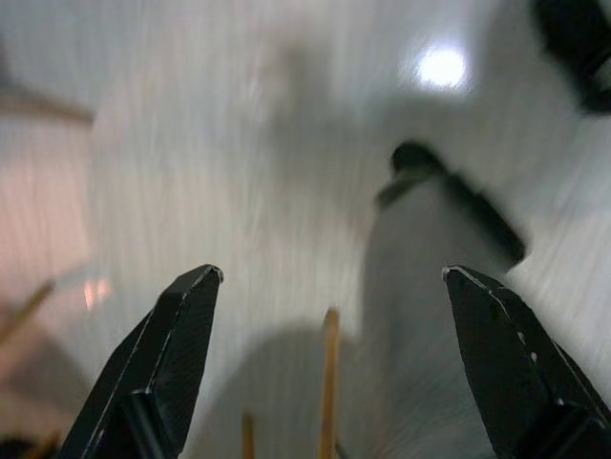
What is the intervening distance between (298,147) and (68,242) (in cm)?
52.8

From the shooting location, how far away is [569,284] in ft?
1.888

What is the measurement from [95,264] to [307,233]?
456mm

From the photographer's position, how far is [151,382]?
6.8 cm

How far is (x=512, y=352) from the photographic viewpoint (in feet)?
0.256

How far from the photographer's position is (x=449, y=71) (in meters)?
0.529

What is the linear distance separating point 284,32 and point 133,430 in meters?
0.578

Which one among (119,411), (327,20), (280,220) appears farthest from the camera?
(280,220)

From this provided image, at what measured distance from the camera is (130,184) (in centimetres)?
69.6

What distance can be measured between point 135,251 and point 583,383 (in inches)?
30.73

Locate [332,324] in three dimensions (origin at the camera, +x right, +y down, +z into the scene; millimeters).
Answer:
(42, 168, 681)

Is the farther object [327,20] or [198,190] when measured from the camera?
[198,190]

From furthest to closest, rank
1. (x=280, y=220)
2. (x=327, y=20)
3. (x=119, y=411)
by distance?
(x=280, y=220) → (x=327, y=20) → (x=119, y=411)

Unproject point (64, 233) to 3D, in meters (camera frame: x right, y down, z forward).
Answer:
(-0.492, 0.011, 0.780)

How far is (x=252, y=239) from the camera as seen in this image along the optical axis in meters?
0.674

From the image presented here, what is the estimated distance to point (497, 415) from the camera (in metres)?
0.081

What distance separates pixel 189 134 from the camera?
0.634 m

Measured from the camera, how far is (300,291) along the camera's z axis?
2.248 ft

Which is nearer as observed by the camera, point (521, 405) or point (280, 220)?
point (521, 405)

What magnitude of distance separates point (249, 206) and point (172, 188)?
144 millimetres

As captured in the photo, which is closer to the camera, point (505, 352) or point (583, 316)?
point (505, 352)

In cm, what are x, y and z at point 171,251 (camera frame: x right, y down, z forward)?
(-25.5, 4.3, 72.3)

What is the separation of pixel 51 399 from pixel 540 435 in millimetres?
1098
